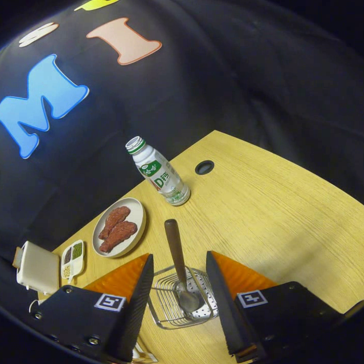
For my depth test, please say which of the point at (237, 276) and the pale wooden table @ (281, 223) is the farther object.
pale wooden table @ (281, 223)
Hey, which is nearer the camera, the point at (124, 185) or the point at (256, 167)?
point at (256, 167)
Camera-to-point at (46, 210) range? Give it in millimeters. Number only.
487
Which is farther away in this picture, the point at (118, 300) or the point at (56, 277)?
point at (56, 277)
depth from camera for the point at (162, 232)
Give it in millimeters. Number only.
350
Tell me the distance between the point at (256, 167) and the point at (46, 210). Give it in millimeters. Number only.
726
